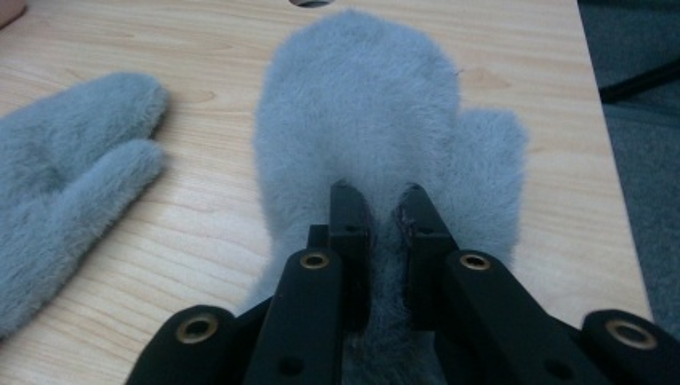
Input: Compute the depth of the point at (469, 300) in camera coordinates. Round it.
Output: 6 cm.
Input: what is distance of the point at (345, 127) to the camera
Round it.
Output: 11 cm.
Input: Can the camera see the fuzzy grey wool mitten right now?
Output: Yes.
